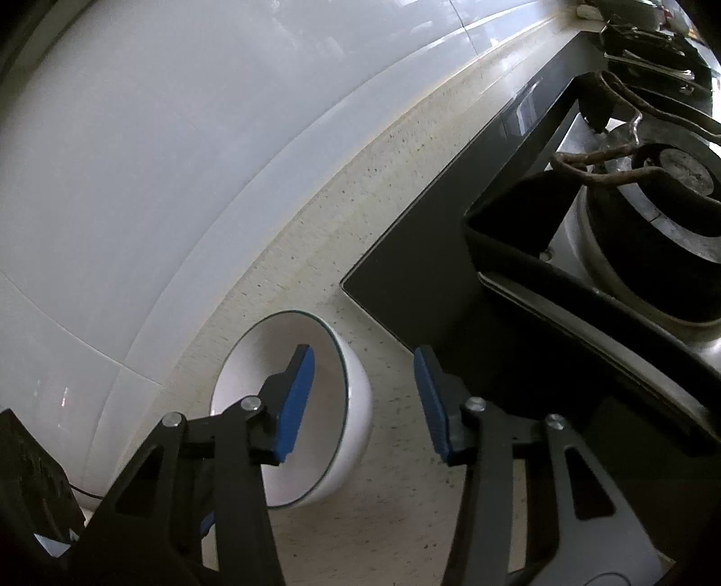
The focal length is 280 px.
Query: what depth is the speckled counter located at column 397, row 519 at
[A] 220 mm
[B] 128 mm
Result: [B] 128 mm
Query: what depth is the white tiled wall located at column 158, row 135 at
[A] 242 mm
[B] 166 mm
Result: [B] 166 mm
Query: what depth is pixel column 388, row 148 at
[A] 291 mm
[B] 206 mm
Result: [A] 291 mm
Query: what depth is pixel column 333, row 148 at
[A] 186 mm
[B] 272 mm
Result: [B] 272 mm
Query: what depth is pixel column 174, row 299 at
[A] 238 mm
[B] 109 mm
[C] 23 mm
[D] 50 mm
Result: [A] 238 mm
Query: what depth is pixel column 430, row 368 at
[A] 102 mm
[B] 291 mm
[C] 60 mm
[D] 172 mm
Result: [A] 102 mm
